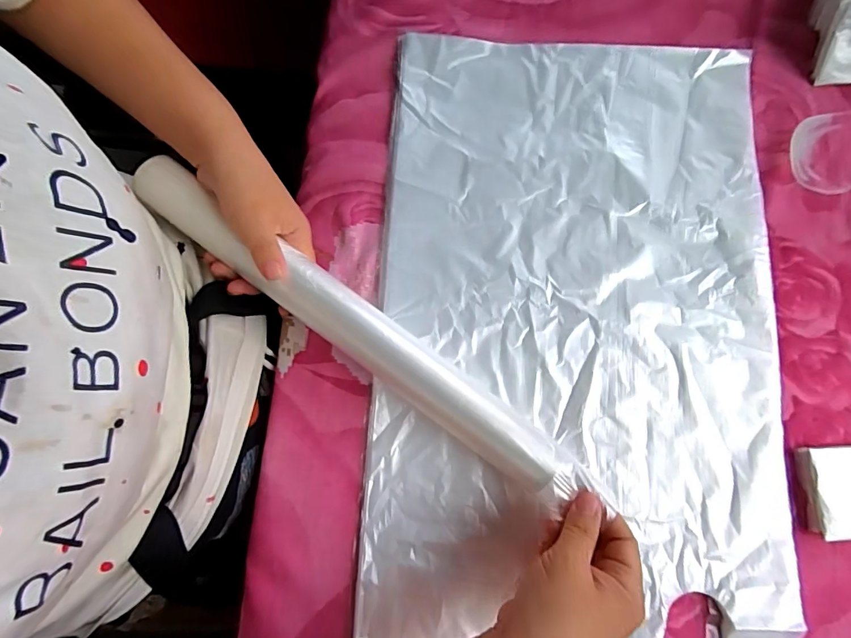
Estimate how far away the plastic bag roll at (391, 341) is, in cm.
31.8
